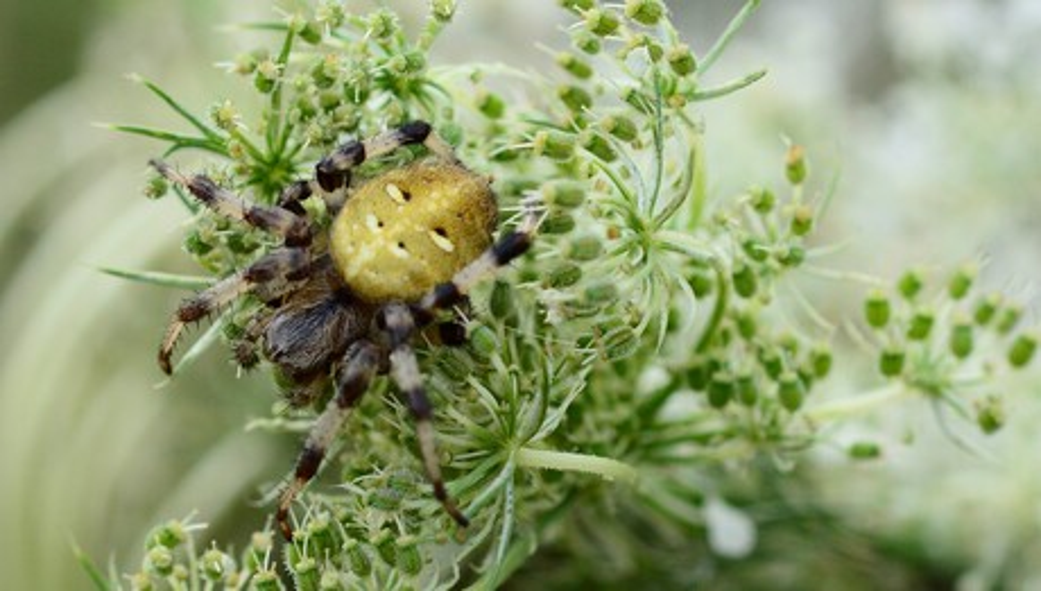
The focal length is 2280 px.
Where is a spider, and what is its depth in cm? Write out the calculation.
Pixel: (358, 284)
Endpoints: (277, 519), (449, 148)
Size in the image = √((449 - 277)² + (519 - 148)²) = 409 px
Actual size ≈ 2.6 cm
Depth = focal length · actual size / size in the image = 2280 · 2.6 / 409 = 14.5 cm
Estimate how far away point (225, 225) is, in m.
0.148
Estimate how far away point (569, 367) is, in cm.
14.4
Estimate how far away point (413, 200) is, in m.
0.144
